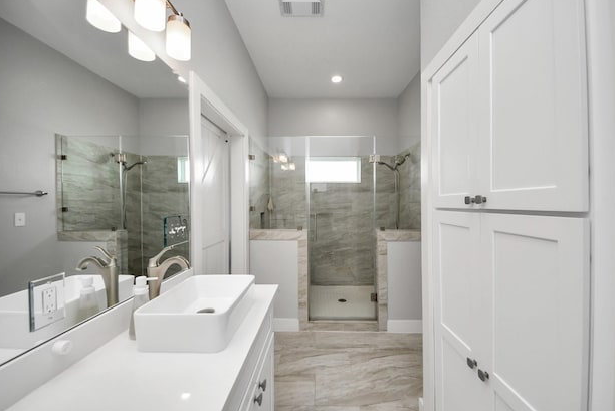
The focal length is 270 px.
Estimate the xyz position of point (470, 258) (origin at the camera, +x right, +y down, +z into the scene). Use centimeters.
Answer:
(66, 21, 108)

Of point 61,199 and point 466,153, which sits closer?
point 61,199

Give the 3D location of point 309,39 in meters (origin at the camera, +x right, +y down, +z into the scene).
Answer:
(0.02, -1.51, 2.49)

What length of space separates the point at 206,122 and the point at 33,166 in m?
1.46

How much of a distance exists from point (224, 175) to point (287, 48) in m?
1.36

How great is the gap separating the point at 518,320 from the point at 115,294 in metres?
1.36

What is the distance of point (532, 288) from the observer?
30.3 inches

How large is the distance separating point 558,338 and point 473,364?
0.44m

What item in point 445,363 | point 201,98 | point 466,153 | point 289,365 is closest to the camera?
point 466,153

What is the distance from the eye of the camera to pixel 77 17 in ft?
2.85

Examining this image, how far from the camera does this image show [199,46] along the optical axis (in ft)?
5.34

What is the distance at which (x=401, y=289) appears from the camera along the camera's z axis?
9.29 ft

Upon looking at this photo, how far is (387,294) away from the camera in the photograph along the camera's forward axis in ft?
9.28

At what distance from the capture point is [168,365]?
2.53 ft

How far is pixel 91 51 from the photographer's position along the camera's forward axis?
3.05ft

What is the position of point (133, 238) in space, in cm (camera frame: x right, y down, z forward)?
(-71, 14, 112)

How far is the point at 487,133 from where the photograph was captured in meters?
0.95

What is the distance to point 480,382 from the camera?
1.01 m

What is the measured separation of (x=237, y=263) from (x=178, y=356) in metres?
1.88

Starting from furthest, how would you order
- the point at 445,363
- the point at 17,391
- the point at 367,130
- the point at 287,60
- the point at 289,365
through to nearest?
the point at 367,130, the point at 287,60, the point at 289,365, the point at 445,363, the point at 17,391

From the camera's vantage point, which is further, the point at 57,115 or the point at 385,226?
the point at 385,226

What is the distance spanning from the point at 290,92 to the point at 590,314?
3.62 meters

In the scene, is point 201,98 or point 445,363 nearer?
point 445,363
